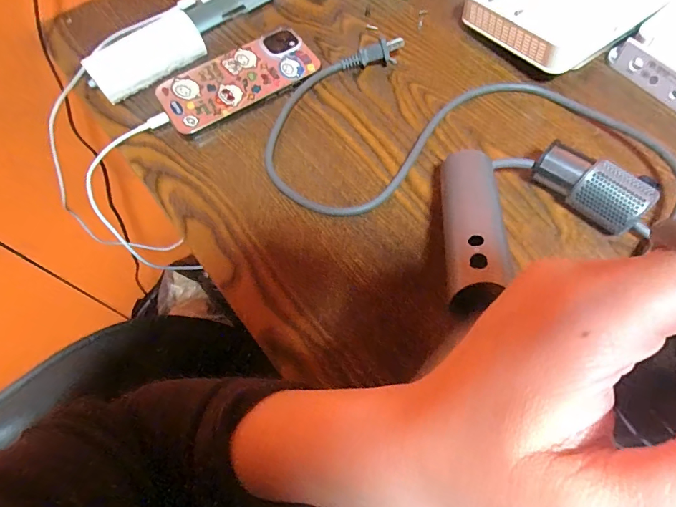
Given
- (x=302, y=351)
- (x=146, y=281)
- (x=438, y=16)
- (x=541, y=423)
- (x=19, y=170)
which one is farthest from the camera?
(x=146, y=281)

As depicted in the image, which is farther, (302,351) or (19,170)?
(19,170)

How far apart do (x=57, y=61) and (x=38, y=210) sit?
37.4cm

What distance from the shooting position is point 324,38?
403 mm

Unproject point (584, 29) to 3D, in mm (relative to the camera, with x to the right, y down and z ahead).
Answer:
(214, -194, 362)

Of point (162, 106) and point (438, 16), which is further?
point (438, 16)

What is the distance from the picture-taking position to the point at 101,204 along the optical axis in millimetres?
564

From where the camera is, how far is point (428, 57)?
1.277 feet

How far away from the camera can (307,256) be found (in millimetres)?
312

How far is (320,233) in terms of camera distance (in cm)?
31.9

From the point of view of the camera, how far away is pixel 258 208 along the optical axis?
0.331 m

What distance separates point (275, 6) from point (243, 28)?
0.132ft

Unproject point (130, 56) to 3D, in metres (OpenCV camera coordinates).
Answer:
(-0.182, -0.173, 0.366)

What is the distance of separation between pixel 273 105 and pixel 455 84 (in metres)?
0.164

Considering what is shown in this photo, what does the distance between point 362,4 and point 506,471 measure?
1.464 ft

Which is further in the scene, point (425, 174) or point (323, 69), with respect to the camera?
point (323, 69)

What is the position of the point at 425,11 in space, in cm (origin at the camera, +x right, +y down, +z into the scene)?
(8.6, -23.9, 41.1)

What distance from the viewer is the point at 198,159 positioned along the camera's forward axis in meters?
0.351

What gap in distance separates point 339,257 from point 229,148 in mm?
138

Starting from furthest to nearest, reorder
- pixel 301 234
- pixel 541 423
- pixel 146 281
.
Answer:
pixel 146 281 → pixel 301 234 → pixel 541 423

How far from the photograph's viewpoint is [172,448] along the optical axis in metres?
0.237

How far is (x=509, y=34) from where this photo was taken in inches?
14.13

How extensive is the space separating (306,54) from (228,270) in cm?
21.4
